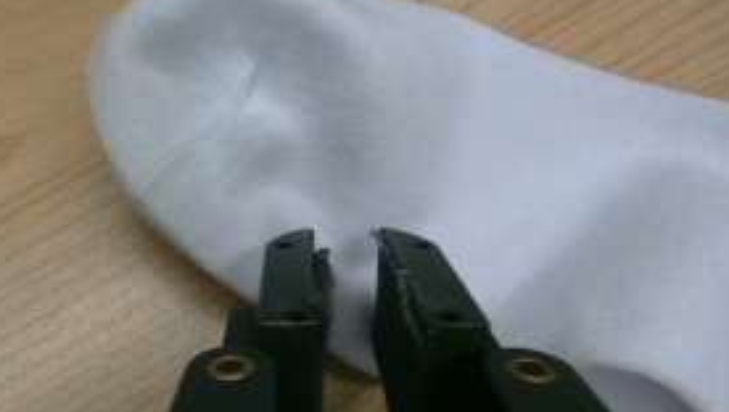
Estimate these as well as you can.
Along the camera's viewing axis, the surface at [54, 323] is 3.9 in out.
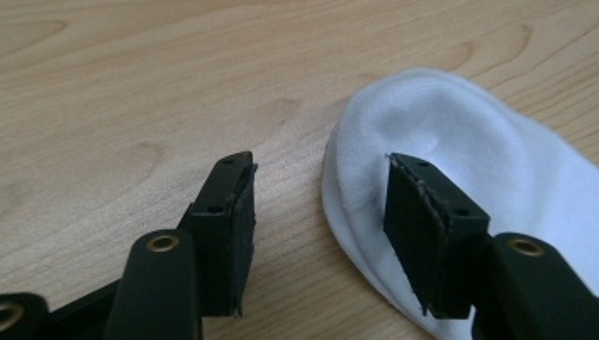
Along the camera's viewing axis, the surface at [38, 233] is 4.1 in out.
